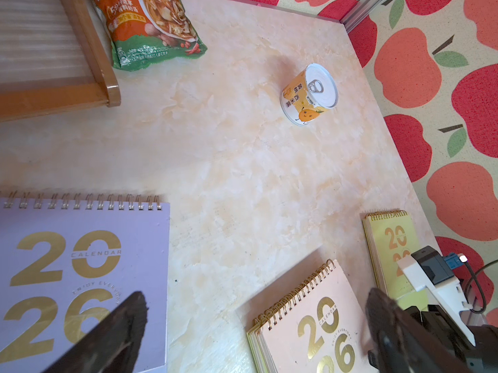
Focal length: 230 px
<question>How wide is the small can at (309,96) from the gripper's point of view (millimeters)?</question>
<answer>95 millimetres</answer>
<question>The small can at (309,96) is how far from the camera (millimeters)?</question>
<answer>347 millimetres</answer>
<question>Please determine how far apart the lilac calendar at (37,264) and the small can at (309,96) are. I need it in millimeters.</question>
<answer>352 millimetres</answer>
